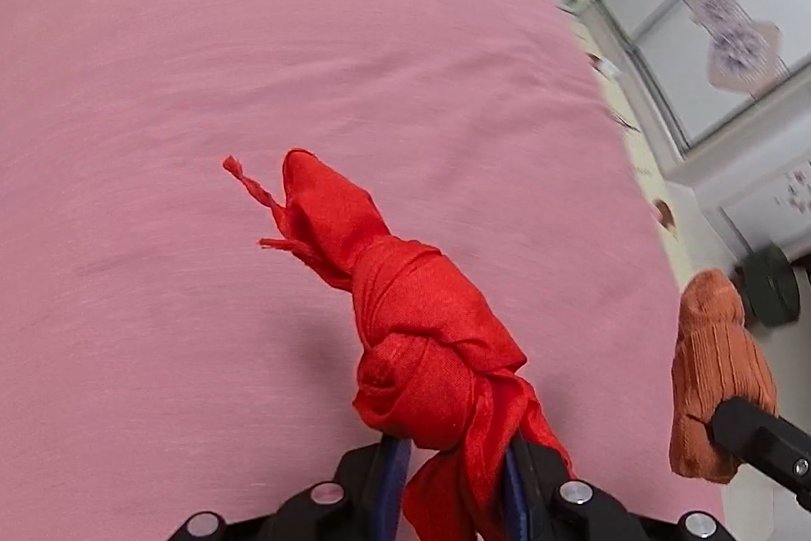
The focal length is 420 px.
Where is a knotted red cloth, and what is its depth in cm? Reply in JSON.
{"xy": [422, 361], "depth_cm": 9.4}
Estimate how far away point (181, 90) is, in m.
0.280
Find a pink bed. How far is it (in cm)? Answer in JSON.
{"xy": [213, 132], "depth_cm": 28.3}
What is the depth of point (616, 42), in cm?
146.4
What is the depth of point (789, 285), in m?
1.245
